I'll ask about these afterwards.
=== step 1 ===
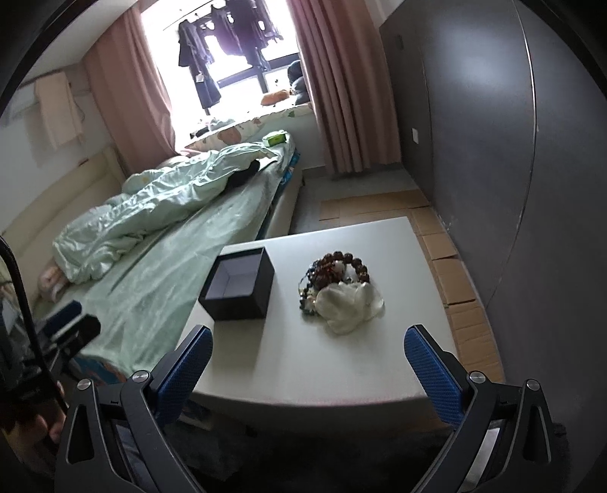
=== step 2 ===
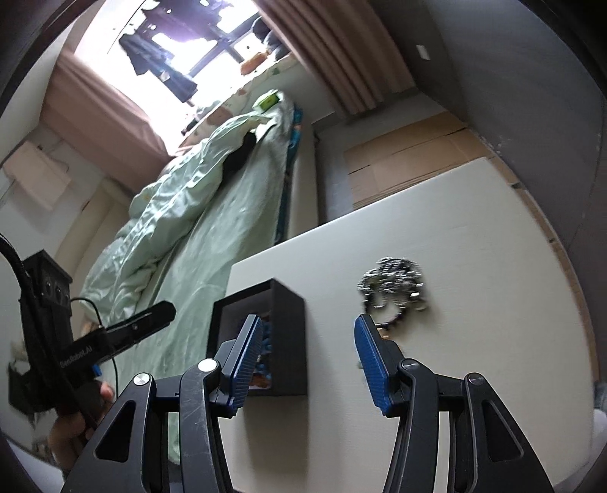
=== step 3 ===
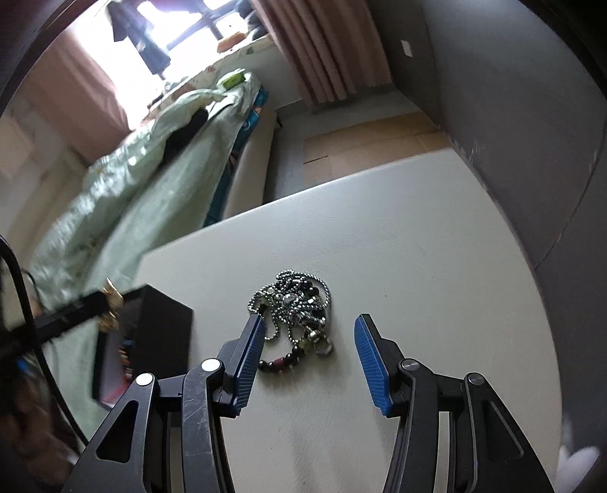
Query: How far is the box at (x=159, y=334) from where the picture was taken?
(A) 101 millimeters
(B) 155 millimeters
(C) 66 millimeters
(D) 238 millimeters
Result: B
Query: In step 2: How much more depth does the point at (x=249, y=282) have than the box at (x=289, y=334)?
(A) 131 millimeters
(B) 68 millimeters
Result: A
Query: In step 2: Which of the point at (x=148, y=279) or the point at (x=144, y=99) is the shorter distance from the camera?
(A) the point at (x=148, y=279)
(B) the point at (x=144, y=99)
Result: A
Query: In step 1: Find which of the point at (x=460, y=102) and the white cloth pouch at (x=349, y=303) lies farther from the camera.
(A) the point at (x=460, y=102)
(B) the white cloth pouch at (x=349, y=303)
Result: A
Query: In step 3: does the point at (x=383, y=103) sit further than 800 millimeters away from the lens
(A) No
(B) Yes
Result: B
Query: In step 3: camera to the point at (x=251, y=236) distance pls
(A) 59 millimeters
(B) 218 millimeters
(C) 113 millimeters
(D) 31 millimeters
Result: B
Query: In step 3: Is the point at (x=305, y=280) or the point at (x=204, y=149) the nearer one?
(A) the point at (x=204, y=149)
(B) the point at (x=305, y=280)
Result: B
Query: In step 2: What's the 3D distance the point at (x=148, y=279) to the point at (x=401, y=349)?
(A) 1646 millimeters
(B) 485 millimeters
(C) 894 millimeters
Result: C
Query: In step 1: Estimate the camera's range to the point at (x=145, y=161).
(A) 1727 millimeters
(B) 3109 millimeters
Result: A
